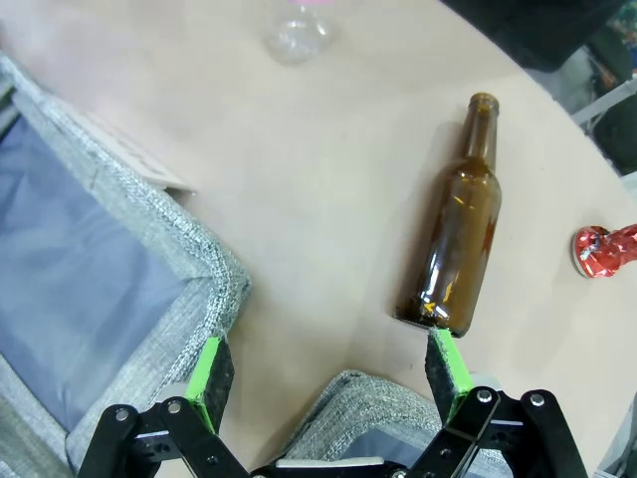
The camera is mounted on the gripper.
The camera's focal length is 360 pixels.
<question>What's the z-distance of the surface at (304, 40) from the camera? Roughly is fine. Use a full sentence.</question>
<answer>The surface at (304, 40) has a depth from the camera of 11 inches.</answer>
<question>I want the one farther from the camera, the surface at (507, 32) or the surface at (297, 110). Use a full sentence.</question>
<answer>Of the surface at (507, 32) and the surface at (297, 110), the one sitting further away is the surface at (507, 32).</answer>
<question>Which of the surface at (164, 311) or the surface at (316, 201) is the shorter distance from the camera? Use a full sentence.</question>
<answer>Comparing the surface at (164, 311) with the surface at (316, 201), the nearer to the camera is the surface at (164, 311).</answer>
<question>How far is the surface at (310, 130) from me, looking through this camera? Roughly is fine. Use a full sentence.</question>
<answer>The estimated depth of the surface at (310, 130) from the camera is 11 inches.</answer>
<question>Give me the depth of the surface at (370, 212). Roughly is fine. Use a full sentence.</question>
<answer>Seen from the camera, the surface at (370, 212) lies at a depth of 11 inches.</answer>
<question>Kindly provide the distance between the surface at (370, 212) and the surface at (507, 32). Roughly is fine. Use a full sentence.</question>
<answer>A straight line from the surface at (370, 212) to the surface at (507, 32) would be 11 inches long.</answer>
